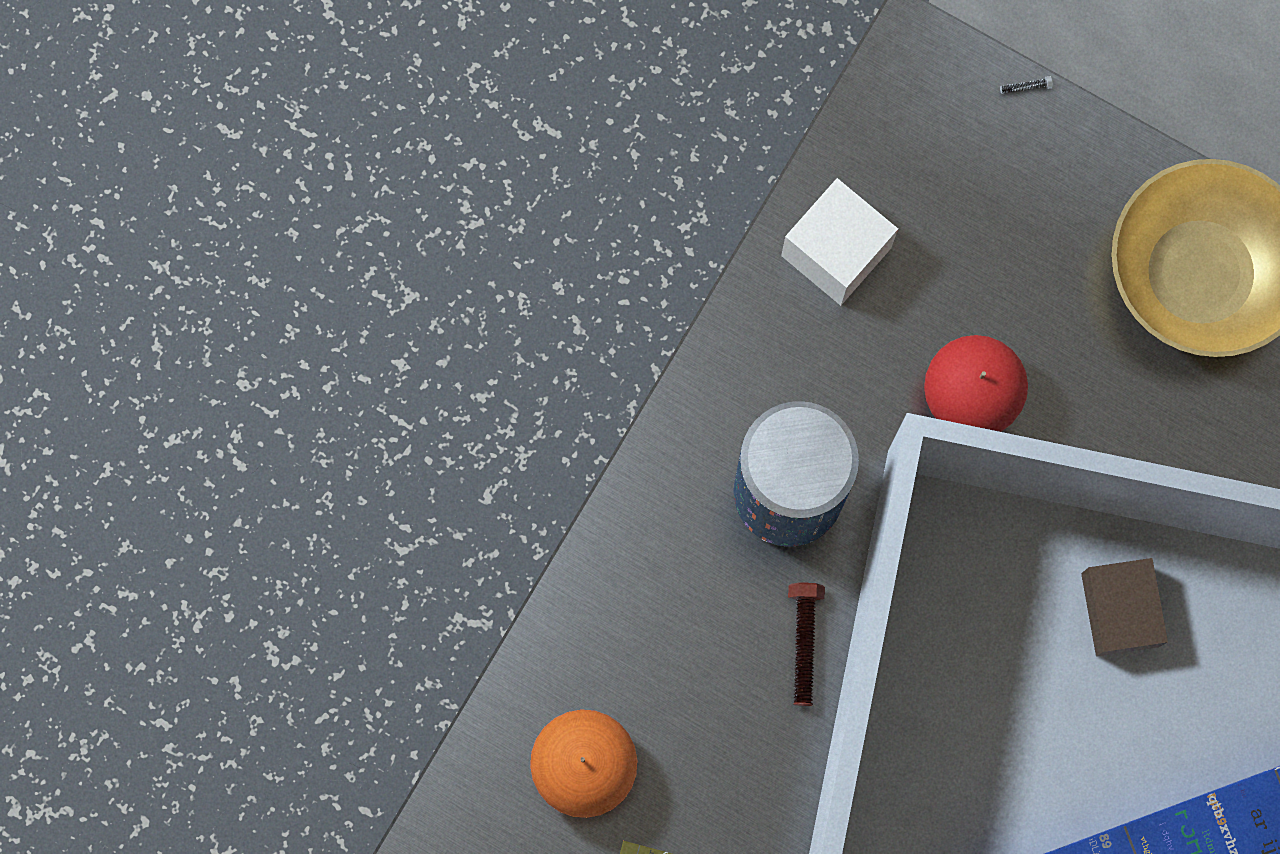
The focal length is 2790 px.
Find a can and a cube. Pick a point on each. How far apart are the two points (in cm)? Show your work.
Can: at (795, 473), depth ≈ 154.8 cm
Cube: at (839, 241), depth ≈ 164.9 cm
Gap across the image ≈ 13.9 cm
Depth gap = 164.9 - 154.8 = 10.1 cm
Straight-line distance = √(gap across the image² + depth gap²) = √(13.9² + 10.1²) = 17.2 cm
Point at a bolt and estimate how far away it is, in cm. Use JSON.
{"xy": [1028, 85], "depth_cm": 171.0}
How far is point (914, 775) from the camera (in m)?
1.635
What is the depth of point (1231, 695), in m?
1.644
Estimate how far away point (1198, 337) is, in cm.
167.2
